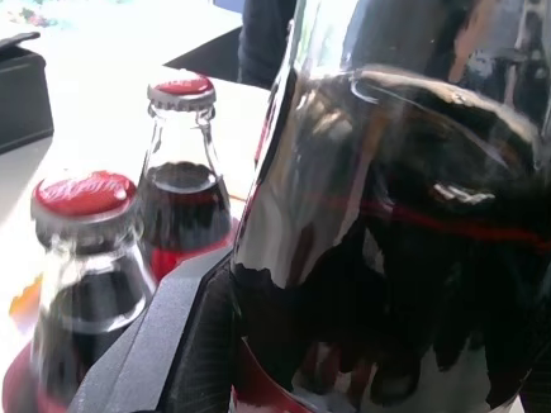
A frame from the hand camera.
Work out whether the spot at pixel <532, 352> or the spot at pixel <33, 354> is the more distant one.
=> The spot at pixel <33, 354>
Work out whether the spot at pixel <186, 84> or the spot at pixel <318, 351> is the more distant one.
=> The spot at pixel <186, 84>
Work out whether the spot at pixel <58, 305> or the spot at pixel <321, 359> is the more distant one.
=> The spot at pixel <58, 305>
